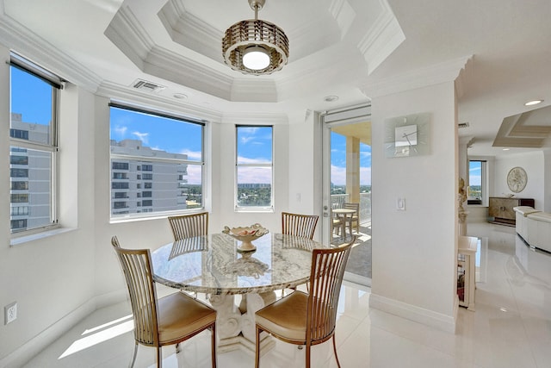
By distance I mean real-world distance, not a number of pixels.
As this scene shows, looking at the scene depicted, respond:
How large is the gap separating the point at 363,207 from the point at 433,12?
2.36 meters

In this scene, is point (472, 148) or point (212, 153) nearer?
point (212, 153)

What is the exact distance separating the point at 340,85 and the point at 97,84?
8.76ft

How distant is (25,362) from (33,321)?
10.9 inches

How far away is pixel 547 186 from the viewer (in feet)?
23.1

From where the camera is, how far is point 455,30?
1648 millimetres

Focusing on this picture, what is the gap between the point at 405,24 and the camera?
162 cm

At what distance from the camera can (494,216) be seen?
27.5 feet

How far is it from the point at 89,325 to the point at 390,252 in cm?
310

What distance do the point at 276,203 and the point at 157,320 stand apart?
103 inches

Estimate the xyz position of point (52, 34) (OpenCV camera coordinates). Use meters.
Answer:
(-1.71, -1.14, 1.82)

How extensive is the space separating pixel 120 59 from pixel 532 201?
1117 cm

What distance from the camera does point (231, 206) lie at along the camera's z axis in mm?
3877

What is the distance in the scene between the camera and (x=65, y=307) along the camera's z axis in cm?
221

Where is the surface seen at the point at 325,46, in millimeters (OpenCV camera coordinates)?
(481, -1329, 2301)

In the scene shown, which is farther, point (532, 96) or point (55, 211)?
point (532, 96)

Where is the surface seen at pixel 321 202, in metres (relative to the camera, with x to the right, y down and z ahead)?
(0.71, 0.29, 3.67)

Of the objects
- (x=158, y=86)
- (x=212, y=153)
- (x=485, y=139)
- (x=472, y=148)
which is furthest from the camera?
(x=472, y=148)

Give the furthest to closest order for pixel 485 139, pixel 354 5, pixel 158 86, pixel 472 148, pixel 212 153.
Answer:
pixel 472 148 → pixel 485 139 → pixel 212 153 → pixel 158 86 → pixel 354 5

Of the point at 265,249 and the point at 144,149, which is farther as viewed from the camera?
the point at 144,149

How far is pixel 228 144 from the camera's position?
3.91 m

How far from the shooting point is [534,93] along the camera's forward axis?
2.73 metres

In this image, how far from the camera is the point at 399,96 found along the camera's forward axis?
246 cm
